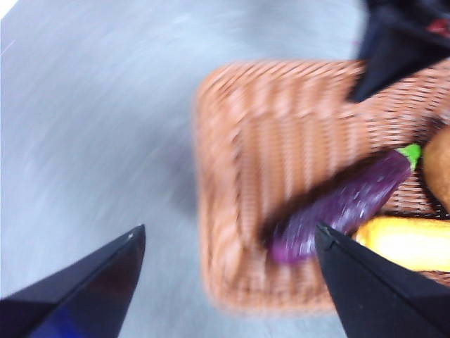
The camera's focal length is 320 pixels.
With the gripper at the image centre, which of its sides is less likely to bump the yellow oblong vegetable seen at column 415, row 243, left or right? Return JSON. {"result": "left"}
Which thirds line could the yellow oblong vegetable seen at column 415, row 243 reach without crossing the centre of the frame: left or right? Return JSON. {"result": "right"}
